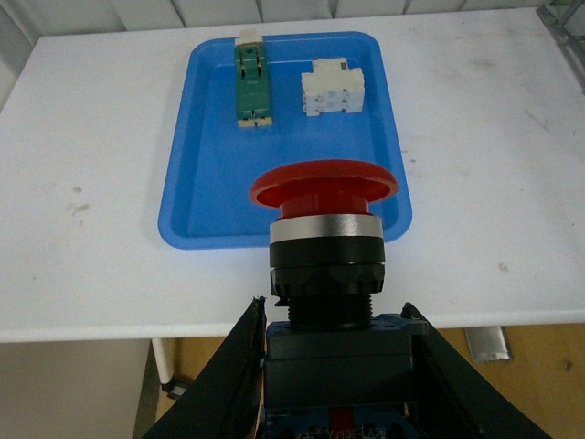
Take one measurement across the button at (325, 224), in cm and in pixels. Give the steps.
True size: about 3.7 cm
Edge pixels: (322, 160), (330, 330)
Size in the image = sqrt((330 - 322)^2 + (330 - 160)^2) = 170 px
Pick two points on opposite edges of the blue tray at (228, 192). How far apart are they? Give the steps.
True size: about 26.1 cm
Edge pixels: (173, 144), (396, 135)
Size in the image = sqrt((396 - 173)^2 + (144 - 135)^2) = 223 px
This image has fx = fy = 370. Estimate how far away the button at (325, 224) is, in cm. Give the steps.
Depth = focal length * true size / size in the image = 370 * 3.7 / 170 = 8.1 cm
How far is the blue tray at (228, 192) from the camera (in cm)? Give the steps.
Depth = focal length * true size / size in the image = 370 * 26.1 / 223 = 43.3 cm
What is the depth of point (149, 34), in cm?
58.5
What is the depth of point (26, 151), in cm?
48.9
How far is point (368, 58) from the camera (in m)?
0.49
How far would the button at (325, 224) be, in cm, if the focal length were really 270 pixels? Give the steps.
Depth = focal length * true size / size in the image = 270 * 3.7 / 170 = 5.9 cm
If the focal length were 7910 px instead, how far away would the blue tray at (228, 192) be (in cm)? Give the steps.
Depth = focal length * true size / size in the image = 7910 * 26.1 / 223 = 925.8 cm
